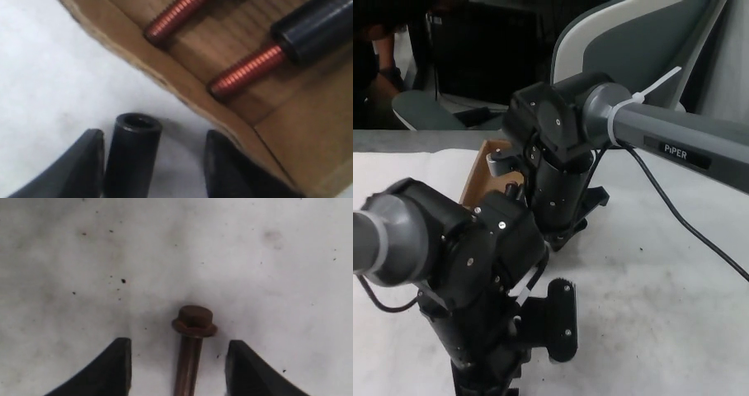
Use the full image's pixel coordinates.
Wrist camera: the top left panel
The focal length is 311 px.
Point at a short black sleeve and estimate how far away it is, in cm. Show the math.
Pixel: (130, 162)
Edges: (108, 159), (152, 169)
Size in the image = √((152 − 108)² + (169 − 159)²) = 45 px
True size ≈ 1.7 cm
Depth = focal length × true size / size in the image = 311 × 1.7 / 45 = 11.7 cm
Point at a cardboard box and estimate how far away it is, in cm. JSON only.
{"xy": [144, 69], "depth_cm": 9.0}
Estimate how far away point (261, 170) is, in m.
0.088
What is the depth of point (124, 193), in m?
0.116
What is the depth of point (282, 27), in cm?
10.5
